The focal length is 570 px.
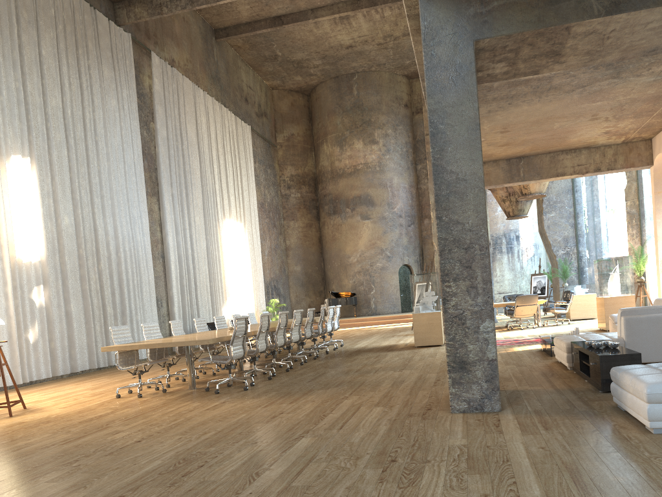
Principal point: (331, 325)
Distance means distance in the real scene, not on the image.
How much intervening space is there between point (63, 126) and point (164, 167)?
4292mm

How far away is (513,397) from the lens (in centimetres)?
570

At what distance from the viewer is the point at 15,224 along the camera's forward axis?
1078cm

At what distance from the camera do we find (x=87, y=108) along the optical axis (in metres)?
13.2

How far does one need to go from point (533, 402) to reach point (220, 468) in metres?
3.01

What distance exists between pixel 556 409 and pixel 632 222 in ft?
42.4

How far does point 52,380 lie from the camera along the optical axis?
1167 centimetres

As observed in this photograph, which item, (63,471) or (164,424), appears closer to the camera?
(63,471)

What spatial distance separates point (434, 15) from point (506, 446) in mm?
3739

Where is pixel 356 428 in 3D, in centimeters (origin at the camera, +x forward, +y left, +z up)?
(491, -22, -89)

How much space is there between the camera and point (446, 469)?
354 cm

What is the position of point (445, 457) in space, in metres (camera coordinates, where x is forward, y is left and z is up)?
(3.81, -0.76, -0.88)

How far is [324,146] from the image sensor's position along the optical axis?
1076 inches

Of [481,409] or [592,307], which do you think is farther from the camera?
[592,307]

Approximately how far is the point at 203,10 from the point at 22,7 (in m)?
9.65

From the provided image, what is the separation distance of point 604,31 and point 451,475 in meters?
4.16

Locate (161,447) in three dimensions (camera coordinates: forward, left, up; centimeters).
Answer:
(481, 144, -103)

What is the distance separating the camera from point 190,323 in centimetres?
1721

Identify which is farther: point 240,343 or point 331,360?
point 331,360

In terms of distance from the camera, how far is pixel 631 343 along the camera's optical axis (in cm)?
693

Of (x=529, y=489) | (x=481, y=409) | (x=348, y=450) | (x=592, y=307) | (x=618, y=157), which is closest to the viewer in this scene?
(x=529, y=489)

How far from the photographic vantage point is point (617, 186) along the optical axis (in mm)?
38265

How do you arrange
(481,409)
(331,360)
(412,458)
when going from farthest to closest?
(331,360) > (481,409) > (412,458)
